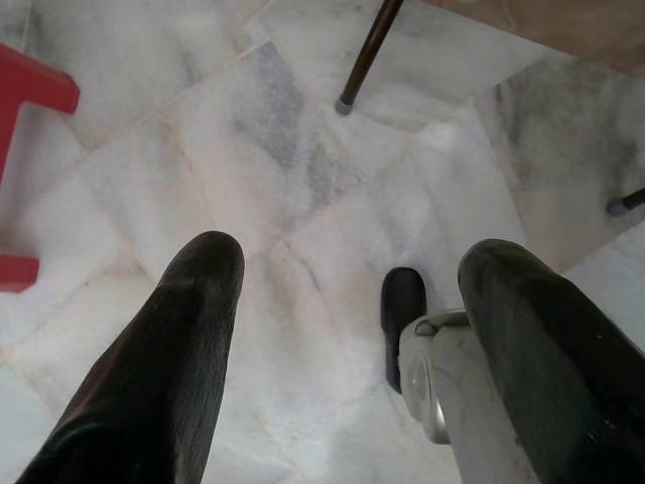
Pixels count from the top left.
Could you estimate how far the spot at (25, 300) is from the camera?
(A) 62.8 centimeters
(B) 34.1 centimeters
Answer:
A
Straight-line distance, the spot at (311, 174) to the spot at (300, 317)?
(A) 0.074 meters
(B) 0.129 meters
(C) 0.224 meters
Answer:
C
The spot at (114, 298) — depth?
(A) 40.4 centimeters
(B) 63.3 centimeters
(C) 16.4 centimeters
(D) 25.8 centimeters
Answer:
B
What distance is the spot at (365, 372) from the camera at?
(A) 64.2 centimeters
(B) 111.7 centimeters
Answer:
A
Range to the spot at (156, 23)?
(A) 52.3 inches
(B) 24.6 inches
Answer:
B
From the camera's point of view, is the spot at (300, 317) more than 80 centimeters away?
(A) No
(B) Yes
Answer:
A
